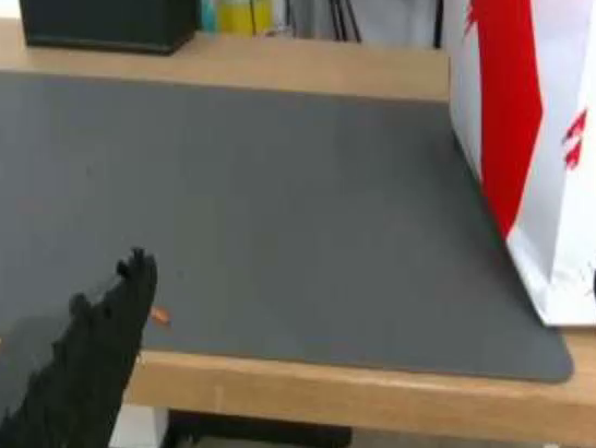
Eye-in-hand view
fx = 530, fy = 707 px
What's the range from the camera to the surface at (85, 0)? Close to 73.5 cm.
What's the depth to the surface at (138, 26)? The surface at (138, 26) sits about 73.7 cm away.
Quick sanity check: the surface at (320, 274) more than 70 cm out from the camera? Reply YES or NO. NO
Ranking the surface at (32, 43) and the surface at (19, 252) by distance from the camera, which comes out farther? It would be the surface at (32, 43).
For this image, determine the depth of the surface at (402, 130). That's 56.5 cm.
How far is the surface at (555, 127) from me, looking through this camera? Depth: 27.8 cm.
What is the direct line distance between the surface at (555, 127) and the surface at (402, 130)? Just about 29.1 cm.
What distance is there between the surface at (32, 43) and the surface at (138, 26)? My estimate is 14.9 cm.
